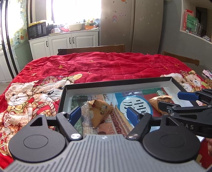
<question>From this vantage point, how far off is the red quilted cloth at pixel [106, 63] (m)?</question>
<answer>0.391 m.</answer>
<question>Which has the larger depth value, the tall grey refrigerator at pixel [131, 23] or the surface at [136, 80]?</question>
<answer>The tall grey refrigerator at pixel [131, 23].</answer>
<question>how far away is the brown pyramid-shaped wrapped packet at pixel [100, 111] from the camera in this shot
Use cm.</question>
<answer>16.9 cm.</answer>
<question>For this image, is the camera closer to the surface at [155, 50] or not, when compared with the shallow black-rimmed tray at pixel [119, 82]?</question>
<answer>No.</answer>
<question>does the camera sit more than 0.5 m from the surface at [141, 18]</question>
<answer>Yes.</answer>
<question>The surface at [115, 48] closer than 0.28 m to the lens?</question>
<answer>No.</answer>
